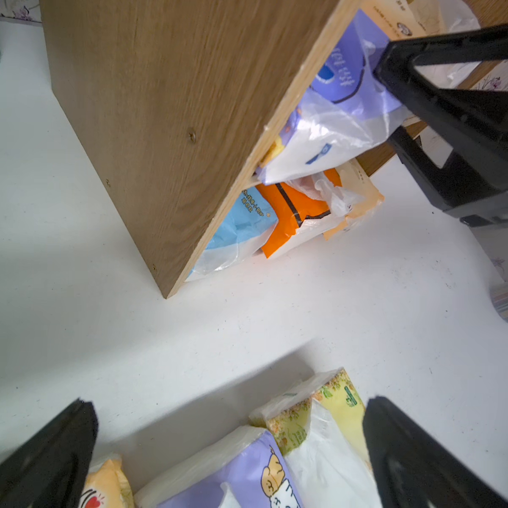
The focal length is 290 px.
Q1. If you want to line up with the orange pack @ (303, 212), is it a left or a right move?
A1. Looks like right.

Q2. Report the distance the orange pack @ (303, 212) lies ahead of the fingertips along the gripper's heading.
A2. Still 7.6 inches.

